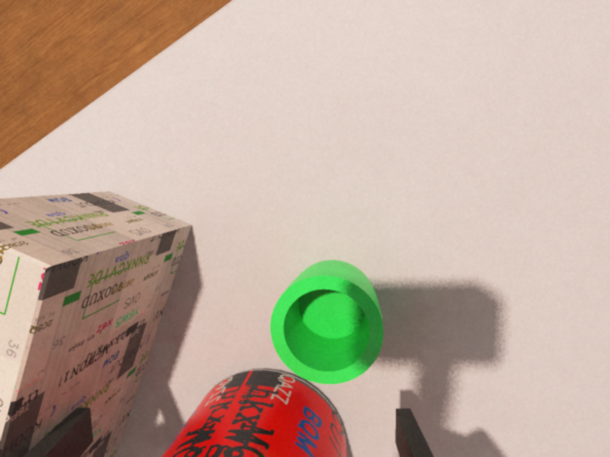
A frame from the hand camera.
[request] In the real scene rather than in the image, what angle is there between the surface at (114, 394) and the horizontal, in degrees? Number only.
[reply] 90
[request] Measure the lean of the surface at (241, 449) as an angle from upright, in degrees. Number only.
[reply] 0
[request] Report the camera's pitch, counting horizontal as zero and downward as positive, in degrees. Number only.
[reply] 79
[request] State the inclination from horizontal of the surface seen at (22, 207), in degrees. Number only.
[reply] 90
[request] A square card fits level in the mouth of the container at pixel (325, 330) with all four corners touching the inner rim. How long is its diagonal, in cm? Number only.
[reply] 3.1
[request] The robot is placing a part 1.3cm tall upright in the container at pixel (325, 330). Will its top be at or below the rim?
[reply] Yes
